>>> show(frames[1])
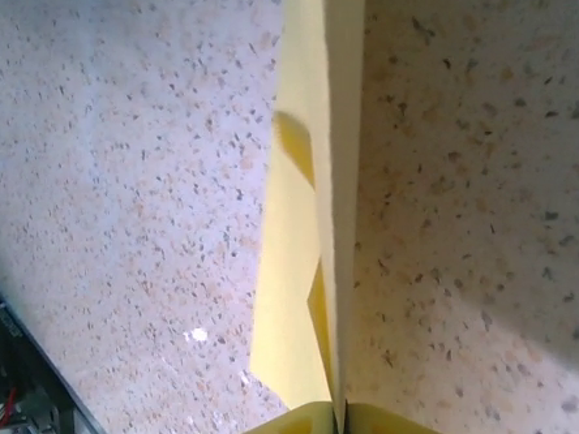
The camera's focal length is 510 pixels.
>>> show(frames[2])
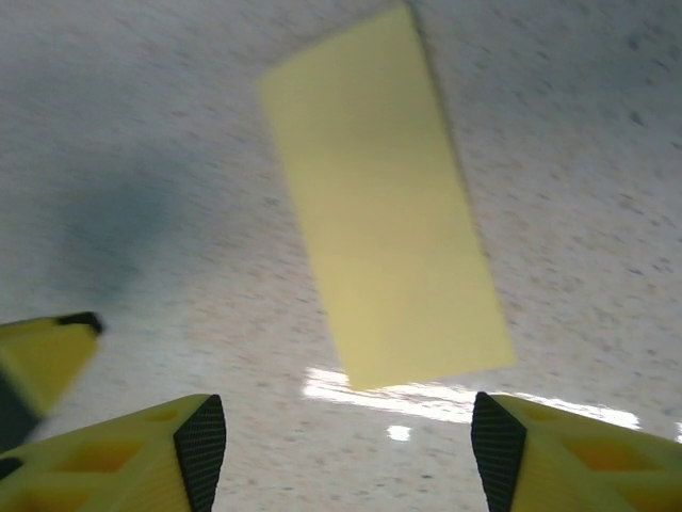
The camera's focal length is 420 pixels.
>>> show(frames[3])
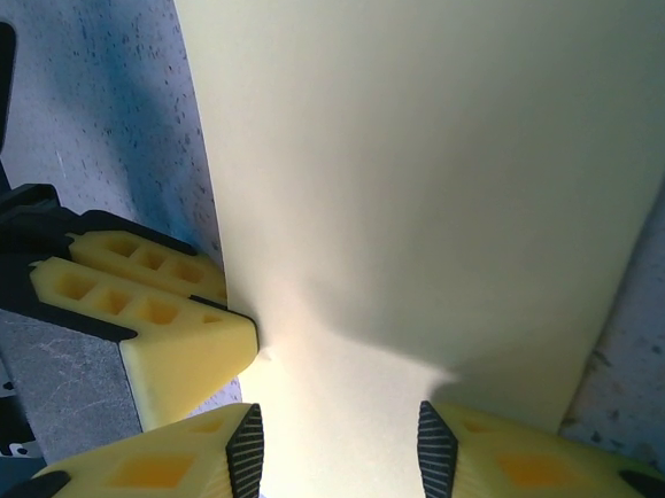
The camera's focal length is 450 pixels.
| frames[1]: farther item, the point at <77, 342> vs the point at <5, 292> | The point at <5, 292>. |
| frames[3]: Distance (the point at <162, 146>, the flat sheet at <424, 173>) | 0.113 meters. |
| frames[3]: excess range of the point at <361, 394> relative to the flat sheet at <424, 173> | 0.036 meters. |
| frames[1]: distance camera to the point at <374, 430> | 0.075 meters. |
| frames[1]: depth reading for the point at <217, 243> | 0.179 meters. |
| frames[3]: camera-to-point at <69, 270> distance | 0.124 meters. |
